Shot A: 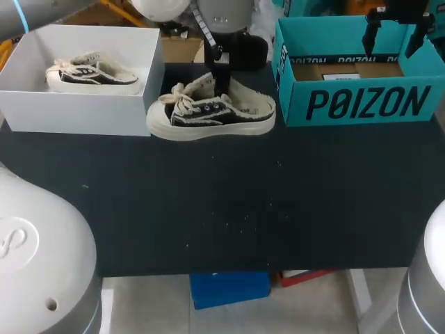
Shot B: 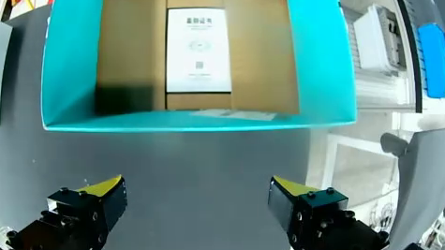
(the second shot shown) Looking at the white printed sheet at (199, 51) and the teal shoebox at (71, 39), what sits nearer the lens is the teal shoebox.
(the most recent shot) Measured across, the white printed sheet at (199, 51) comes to 11.5 cm.
